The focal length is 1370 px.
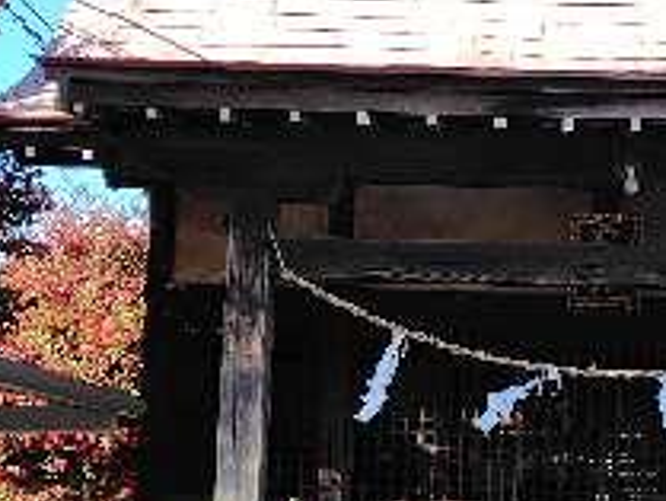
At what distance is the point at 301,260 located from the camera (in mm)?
8950

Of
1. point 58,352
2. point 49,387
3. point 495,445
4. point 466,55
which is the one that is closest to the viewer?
point 49,387

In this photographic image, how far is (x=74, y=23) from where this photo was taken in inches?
420

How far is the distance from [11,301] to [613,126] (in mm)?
6438

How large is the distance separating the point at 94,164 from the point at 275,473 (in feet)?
9.87

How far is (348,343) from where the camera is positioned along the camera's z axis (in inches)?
470

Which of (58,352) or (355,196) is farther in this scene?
(58,352)

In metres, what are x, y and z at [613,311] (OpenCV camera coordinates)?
(2.40, 0.51, 11.65)

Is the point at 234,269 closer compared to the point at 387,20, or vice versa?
the point at 234,269

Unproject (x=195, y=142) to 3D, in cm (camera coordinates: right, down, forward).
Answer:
(-82, -66, 891)

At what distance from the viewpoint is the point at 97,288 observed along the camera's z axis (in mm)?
18340

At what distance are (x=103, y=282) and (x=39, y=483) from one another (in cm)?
265

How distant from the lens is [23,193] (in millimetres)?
12529

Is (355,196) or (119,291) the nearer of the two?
(355,196)

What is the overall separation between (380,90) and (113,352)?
33.1 ft

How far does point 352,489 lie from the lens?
11.9 m

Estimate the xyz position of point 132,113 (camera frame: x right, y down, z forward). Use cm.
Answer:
(-117, -81, 871)

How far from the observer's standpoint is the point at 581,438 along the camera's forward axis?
11841 millimetres

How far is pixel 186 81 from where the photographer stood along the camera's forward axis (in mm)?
8376

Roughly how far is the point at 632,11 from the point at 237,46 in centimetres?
305

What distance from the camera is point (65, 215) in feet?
70.9

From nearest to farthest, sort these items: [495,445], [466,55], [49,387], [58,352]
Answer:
[49,387]
[466,55]
[495,445]
[58,352]

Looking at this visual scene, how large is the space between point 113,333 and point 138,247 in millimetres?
1760
